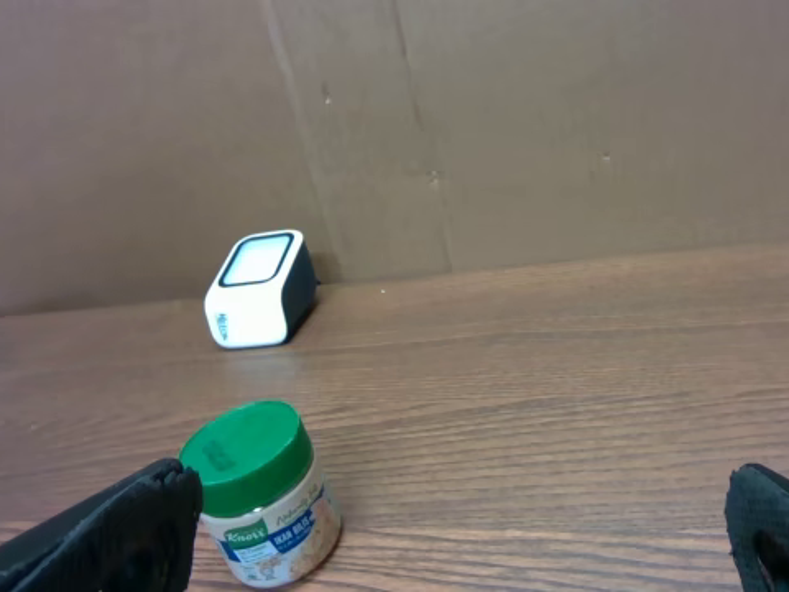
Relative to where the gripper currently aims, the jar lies 10.5 centimeters to the left and 15.0 centimeters down.
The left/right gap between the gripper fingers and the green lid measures 11.8 centimeters to the left.
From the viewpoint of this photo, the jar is 27.5 centimeters away.
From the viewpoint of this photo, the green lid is 27.8 centimeters away.
